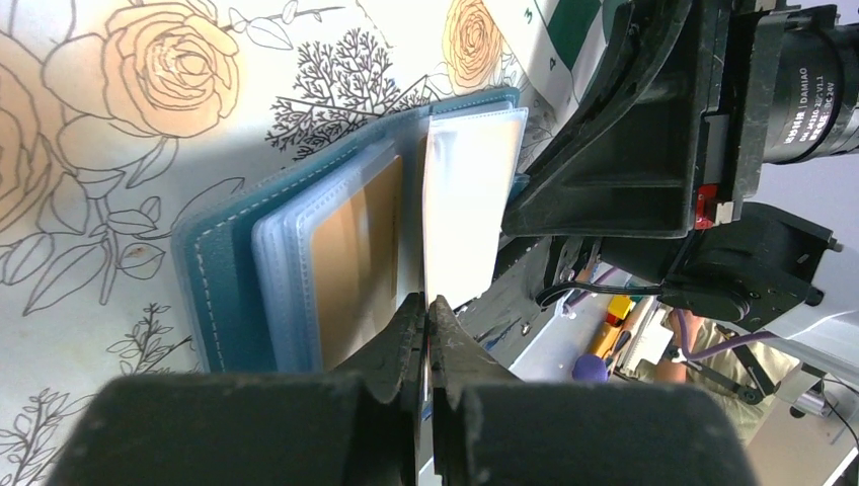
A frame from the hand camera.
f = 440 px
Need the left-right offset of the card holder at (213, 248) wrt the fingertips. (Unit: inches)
Should be 1.6 inches left.
